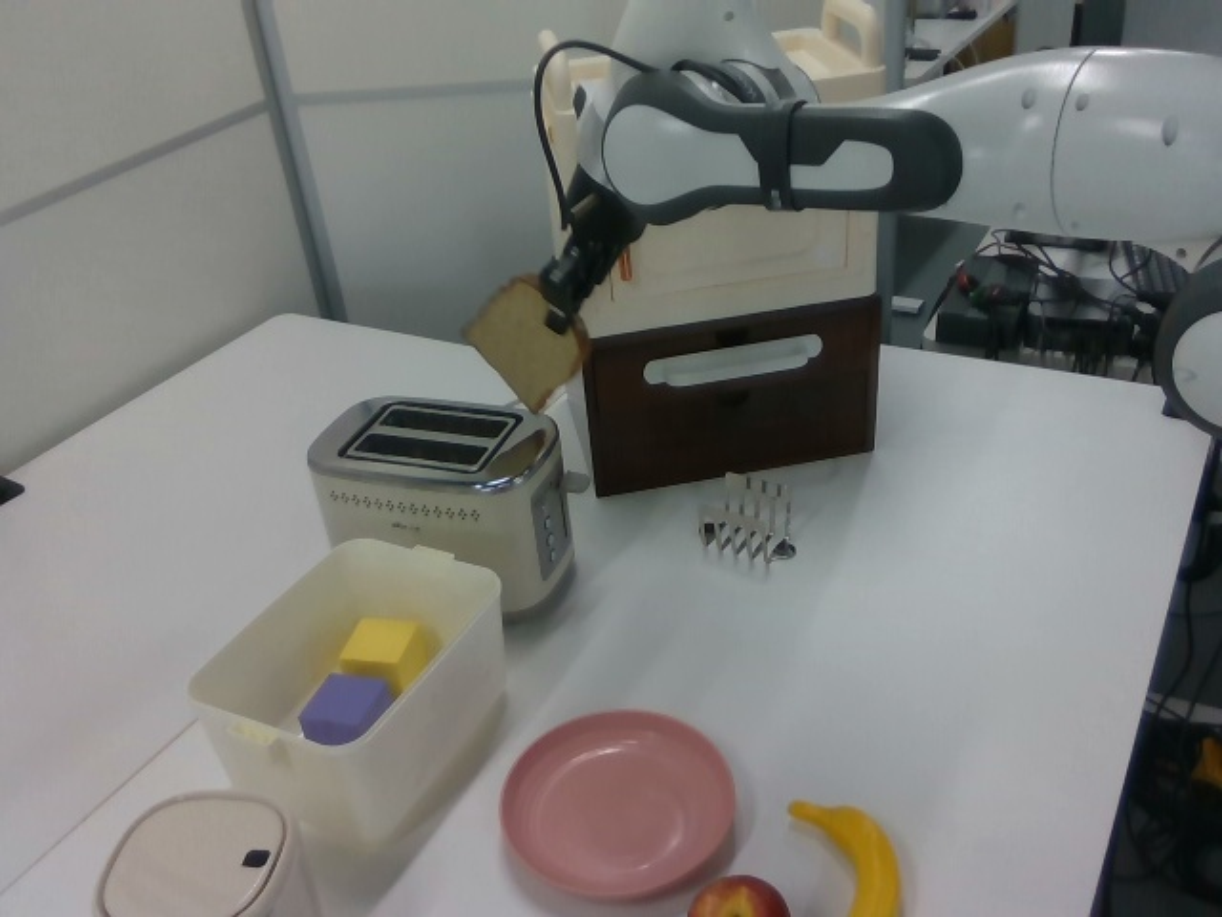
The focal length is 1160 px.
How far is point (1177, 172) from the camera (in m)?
0.62
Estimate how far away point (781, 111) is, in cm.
73.1
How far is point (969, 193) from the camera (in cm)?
69.7
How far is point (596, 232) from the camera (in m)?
0.97
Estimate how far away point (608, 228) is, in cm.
97.0
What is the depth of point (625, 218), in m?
0.96
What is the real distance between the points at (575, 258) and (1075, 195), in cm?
44.4
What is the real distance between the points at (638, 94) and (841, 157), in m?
0.15
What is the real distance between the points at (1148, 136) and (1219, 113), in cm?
3.5
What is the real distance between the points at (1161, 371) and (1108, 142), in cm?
12.9
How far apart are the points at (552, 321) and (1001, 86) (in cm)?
49.5
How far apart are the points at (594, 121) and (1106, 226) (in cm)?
41.0
